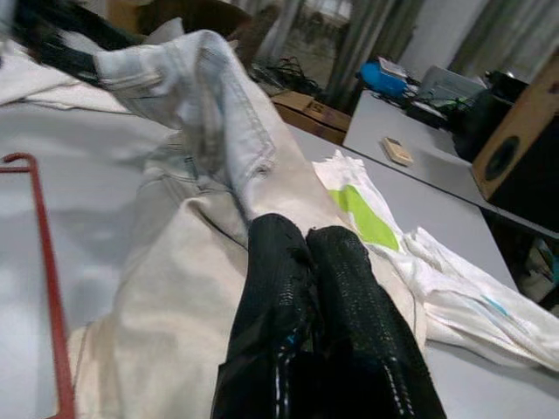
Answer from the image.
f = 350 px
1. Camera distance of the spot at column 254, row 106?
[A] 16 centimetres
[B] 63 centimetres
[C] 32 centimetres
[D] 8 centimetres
C
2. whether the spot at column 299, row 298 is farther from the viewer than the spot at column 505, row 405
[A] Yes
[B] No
B
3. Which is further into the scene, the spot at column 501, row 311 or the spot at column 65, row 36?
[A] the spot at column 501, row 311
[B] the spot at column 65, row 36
A
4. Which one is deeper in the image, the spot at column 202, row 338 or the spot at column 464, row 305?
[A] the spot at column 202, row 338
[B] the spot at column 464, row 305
B
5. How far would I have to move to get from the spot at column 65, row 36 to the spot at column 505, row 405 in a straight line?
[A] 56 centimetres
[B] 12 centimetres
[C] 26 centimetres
A
